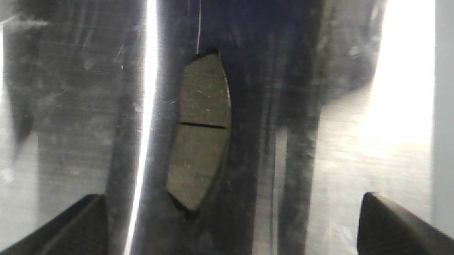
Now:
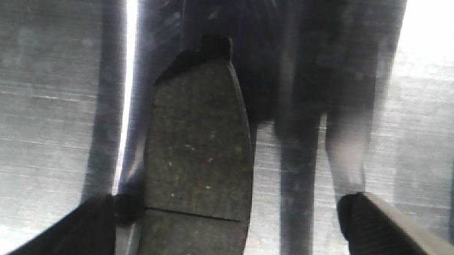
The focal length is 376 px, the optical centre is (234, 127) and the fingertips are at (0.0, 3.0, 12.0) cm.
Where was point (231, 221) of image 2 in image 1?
[218, 126]
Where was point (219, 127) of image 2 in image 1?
[213, 81]
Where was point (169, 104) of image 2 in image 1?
[191, 72]
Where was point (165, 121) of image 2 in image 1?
[189, 80]
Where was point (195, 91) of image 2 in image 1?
[202, 66]
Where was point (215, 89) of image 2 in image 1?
[211, 65]
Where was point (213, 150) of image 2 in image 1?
[210, 92]
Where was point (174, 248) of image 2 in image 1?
[191, 141]
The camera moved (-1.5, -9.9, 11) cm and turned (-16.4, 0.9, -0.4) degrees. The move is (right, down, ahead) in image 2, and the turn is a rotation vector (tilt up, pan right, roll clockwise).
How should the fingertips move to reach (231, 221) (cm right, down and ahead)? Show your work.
In image 1: (218, 126)
Lens distortion: small
Without the rotation = (218, 126) rotated by (16.4, -0.9, 0.4) degrees = (212, 15)
Shift in y = 15 - 221 = -206 px
Pixels from centre = 15 - 127 = -112 px
Depth = (focal length × move down - pixels from centre × move ahead) / shift = (376 × (-9.9) - (-112) × 11) / (-206) = (-3722.4 - (-1232)) / (-206) = -2490.4 / (-206) = 12.1 cm
Right of the camera = (x - centre x) × depth / focal length = (231 - 234) × 12.1 / 376 = -0.1 cm
Down from the camera = (y - centre y) × depth / focal length = (221 - 127) × 12.1 / 376 = 3.0 cm
From the fingertips = (right, down, depth) - fingertips = (-0.1, 3.0, 12.1) - (0.0, 3.0, 12.0) = (-0.1, 0.0, 0.1) cm
Between the fingers? yes
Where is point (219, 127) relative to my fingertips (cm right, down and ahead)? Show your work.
In image 1: (213, 81)
Lens distortion: small
Without the rotation = (213, 81) rotated by (16.4, -0.9, 0.4) degrees = (206, -36)
Shift in y = -36 - 127 = -163 px
Pixels from centre = -36 - 127 = -163 px
Depth = (focal length × move down - pixels from centre × move ahead) / shift = (376 × (-9.9) - (-163) × 11) / (-163) = (-3722.4 - (-1793)) / (-163) = -1929.4 / (-163) = 11.8 cm
Right of the camera = (x - centre x) × depth / focal length = (219 - 234) × 11.8 / 376 = -0.5 cm
Down from the camera = (y - centre y) × depth / focal length = (127 - 127) × 11.8 / 376 = 0.0 cm
From the fingertips = (right, down, depth) - fingertips = (-0.5, 0.0, 11.8) - (0.0, 3.0, 12.0) = (-0.5, -3.0, -0.2) cm
Between the fingers? no
